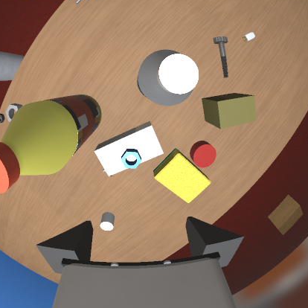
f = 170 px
Which lies at a shorter distance from the camera: the sponge @ (181,176) or the box @ (131,141)? box
i need the depth for the cylinder @ (202,154)
[inches] Leave out the unit. 11.0
What's the depth to the spot at (67,28)? [inches] Leave out the unit. 7.6
How far does the camera sit from the block @ (229,109)? [inches] Leave out the unit. 8.5
For this image, determine the depth of the nut @ (131,163). [inches] Leave out the unit. 9.8
Estimate the distance between the camera and the bottle @ (39,140). [inches] Leave out the unit. 3.9
